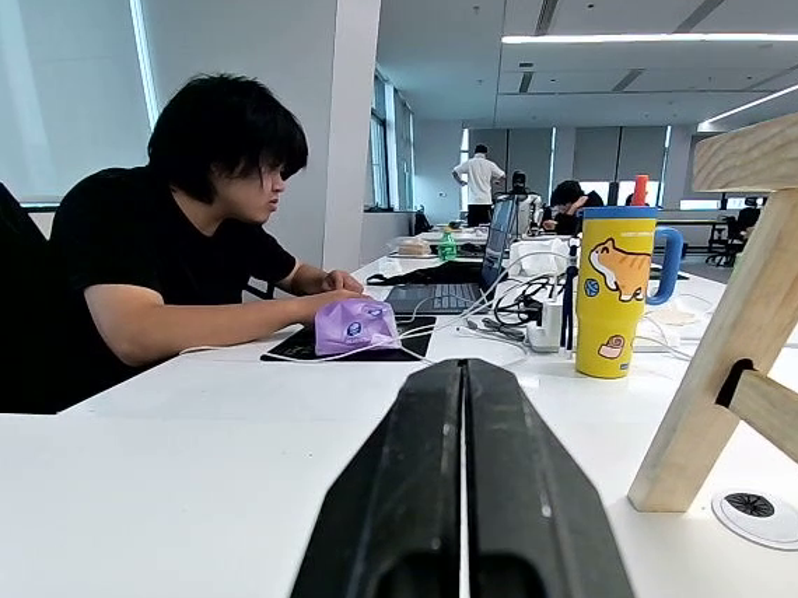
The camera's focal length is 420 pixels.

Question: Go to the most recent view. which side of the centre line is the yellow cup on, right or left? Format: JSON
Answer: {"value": "right"}

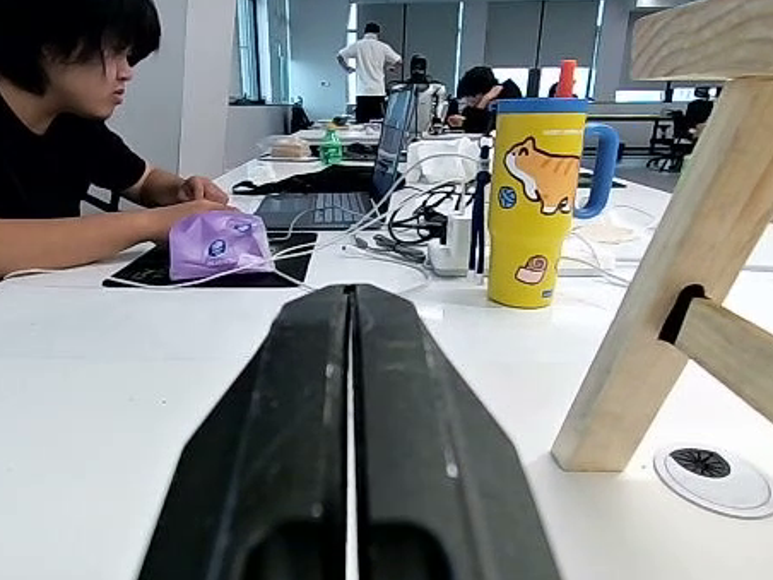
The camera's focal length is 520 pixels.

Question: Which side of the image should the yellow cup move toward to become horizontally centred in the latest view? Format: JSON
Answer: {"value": "left"}

